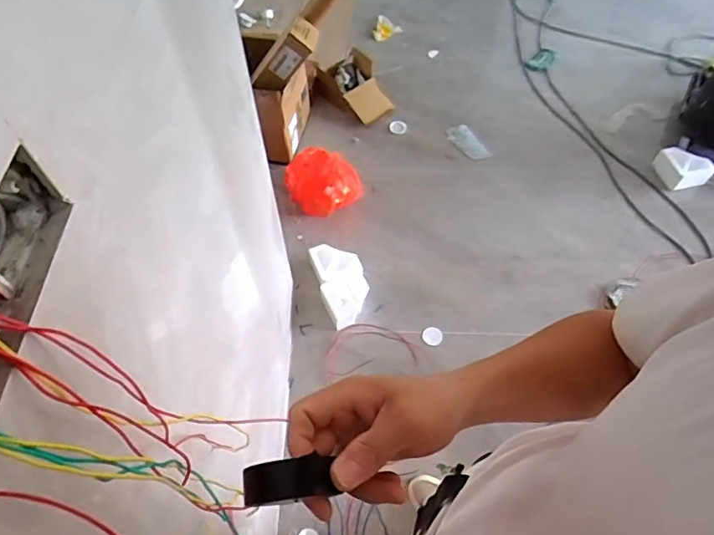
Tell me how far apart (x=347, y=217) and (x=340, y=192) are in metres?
0.210

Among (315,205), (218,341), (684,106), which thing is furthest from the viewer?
(684,106)

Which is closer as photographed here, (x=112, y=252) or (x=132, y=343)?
(x=112, y=252)

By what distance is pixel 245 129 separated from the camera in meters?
0.973

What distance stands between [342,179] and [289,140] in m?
0.283

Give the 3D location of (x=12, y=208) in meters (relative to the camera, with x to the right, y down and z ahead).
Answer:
(-0.267, -0.046, 0.381)

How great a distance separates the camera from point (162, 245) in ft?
1.898

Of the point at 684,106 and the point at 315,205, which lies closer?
the point at 315,205

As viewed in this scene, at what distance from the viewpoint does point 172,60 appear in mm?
607

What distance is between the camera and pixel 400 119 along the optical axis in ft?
7.021

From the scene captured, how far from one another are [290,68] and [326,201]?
0.481 metres

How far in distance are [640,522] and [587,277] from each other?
171.0 cm

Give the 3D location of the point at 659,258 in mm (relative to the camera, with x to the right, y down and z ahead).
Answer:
(1119, -31, 1902)

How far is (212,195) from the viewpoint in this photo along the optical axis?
2.425ft

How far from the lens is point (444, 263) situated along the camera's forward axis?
185.6cm

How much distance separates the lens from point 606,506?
0.286 meters

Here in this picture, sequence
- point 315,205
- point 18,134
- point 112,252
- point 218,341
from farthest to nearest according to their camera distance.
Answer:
1. point 315,205
2. point 218,341
3. point 112,252
4. point 18,134

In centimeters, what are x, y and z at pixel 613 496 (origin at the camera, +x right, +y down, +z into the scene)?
(14.5, 13.0, 28.5)

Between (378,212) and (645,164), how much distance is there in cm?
128.9

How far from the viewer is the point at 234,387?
2.890ft

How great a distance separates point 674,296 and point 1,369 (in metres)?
0.486

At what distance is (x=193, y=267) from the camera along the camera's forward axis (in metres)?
0.688

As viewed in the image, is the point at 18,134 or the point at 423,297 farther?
the point at 423,297
